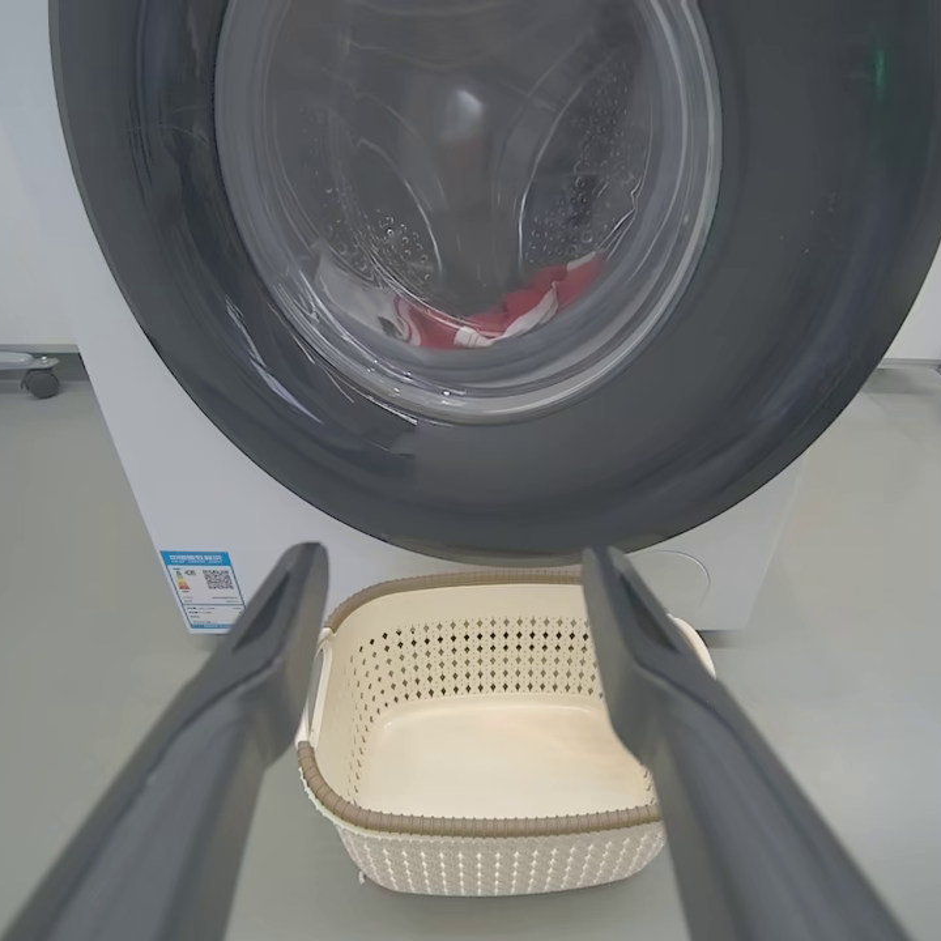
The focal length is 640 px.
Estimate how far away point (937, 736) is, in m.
0.54
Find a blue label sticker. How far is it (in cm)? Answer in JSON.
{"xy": [200, 570], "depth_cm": 57.5}
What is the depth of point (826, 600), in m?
0.68
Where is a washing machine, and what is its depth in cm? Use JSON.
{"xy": [492, 250], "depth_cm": 47.2}
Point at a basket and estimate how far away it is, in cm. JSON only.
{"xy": [473, 779], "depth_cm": 50.8}
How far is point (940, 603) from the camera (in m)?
0.68
